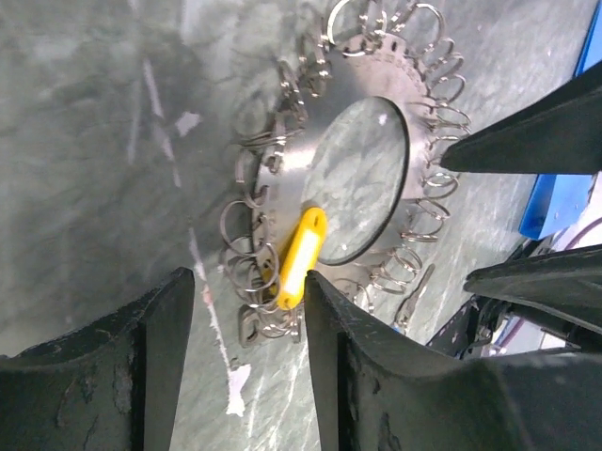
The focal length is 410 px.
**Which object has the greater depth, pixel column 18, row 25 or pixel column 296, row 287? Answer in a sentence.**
Pixel column 296, row 287 is the farther one.

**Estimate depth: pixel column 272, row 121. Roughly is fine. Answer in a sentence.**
It's about 16 centimetres away.

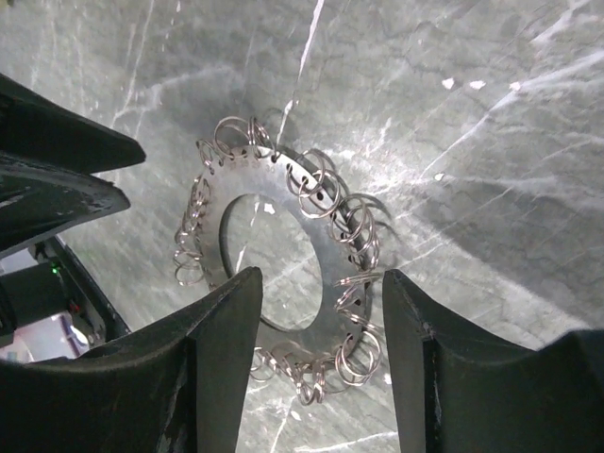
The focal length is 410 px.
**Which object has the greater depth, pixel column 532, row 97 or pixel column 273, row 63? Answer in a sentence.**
Pixel column 273, row 63 is the farther one.

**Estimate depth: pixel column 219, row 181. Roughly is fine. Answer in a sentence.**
It's about 26 centimetres away.

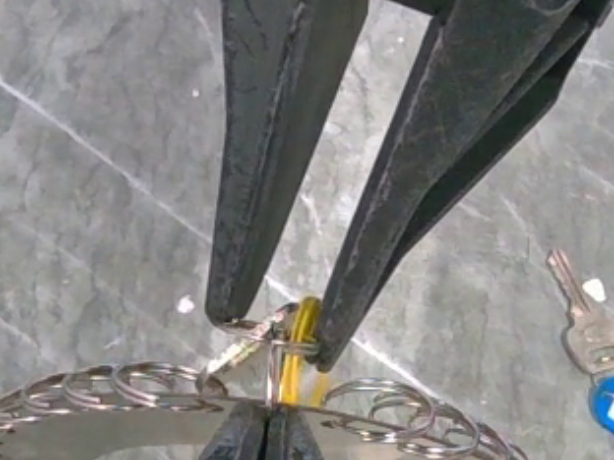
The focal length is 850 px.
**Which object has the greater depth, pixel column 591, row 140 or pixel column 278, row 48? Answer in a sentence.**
Pixel column 591, row 140 is the farther one.

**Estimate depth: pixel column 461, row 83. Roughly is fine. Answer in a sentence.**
It's about 13 centimetres away.

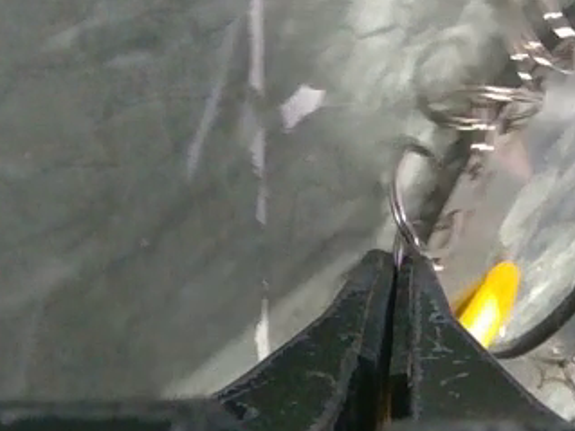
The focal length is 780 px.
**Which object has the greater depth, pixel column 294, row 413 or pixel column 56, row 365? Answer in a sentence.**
Pixel column 56, row 365 is the farther one.

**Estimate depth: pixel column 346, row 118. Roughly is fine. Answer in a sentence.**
It's about 14 centimetres away.

